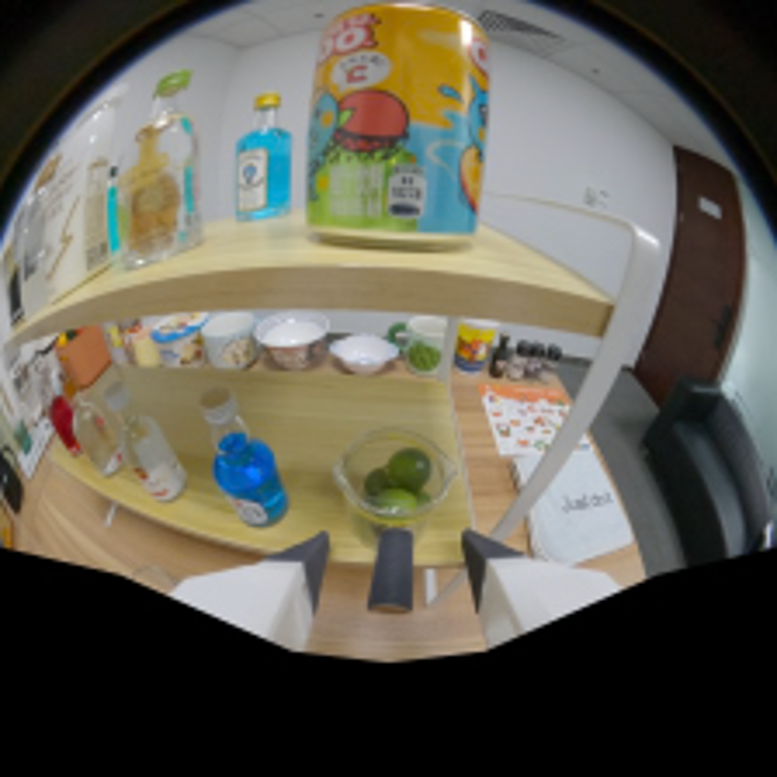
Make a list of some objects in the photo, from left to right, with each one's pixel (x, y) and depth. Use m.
1. clear glass bottle: [147, 449]; 0.147 m
2. white paper cup: [227, 338]; 0.510 m
3. blue liquid bottle: [244, 470]; 0.146 m
4. blue liquid bottle: [265, 154]; 0.126 m
5. white bowl: [293, 341]; 0.576 m
6. white bowl: [365, 352]; 0.604 m
7. yellow container: [476, 338]; 0.545 m
8. small dark bottle: [501, 359]; 0.588 m
9. small dark bottle: [518, 362]; 0.584 m
10. orange patterned booklet: [525, 421]; 0.512 m
11. white spiral notebook: [577, 518]; 0.330 m

